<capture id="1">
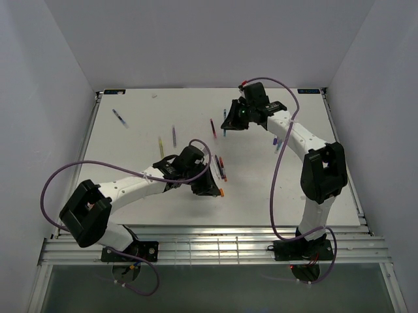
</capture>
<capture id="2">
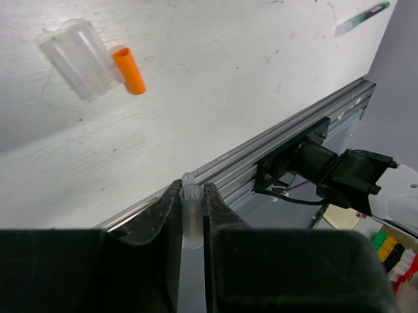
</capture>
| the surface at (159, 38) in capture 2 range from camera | 7 inches. |
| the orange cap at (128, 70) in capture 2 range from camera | 7 inches. |
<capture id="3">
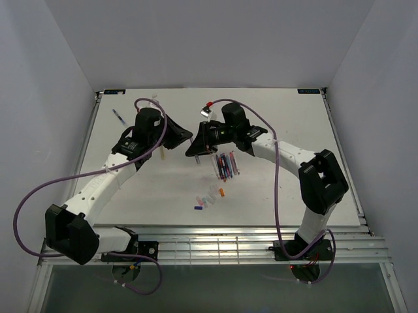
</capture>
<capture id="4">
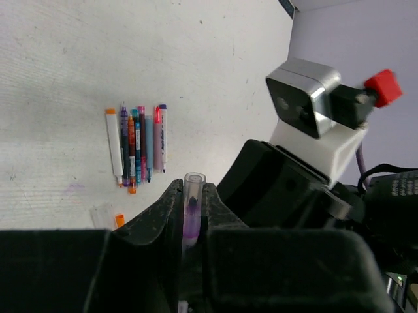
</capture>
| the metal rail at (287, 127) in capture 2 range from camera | 16 inches. |
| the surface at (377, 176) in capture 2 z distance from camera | 14 inches. |
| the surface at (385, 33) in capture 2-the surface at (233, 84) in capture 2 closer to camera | The surface at (233, 84) in capture 2. |
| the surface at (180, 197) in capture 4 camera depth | 5 inches. |
